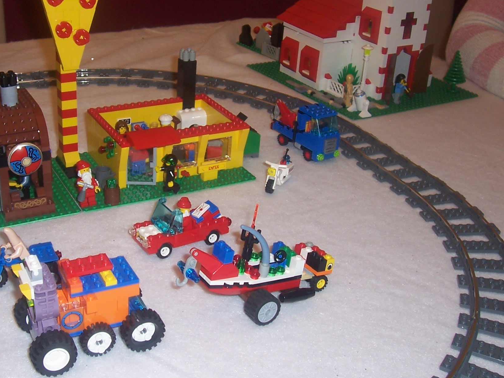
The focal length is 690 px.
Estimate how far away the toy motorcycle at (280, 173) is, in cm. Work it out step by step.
Opposite edges: (288, 148), (267, 192)
True span ≈ 5.1 cm
Span in pixels = √((288 - 267)² + (192 - 148)²) = 49 px
Depth = focal length · true span / span in pixels = 690 · 5.1 / 49 = 71.8 cm
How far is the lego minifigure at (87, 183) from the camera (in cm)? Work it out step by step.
Opposite edges: (80, 159), (86, 207)
True span ≈ 4.6 cm
Span in pixels = √((86 - 80)² + (207 - 159)²) = 48 px
Depth = focal length · true span / span in pixels = 690 · 4.6 / 48 = 66.1 cm
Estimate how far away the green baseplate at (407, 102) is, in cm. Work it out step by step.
Opposite edges: (257, 71), (477, 94)
True span ≈ 35.2 cm
Span in pixels = √((477 - 257)² + (94 - 71)²) = 221 px
Depth = focal length · true span / span in pixels = 690 · 35.2 / 221 = 109.9 cm
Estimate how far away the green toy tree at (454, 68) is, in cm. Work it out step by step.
Opposite edges: (457, 50), (454, 91)
True span ≈ 6.0 cm
Span in pixels = √((457 - 454)² + (91 - 50)²) = 41 px
Depth = focal length · true span / span in pixels = 690 · 6.0 / 41 = 101.0 cm
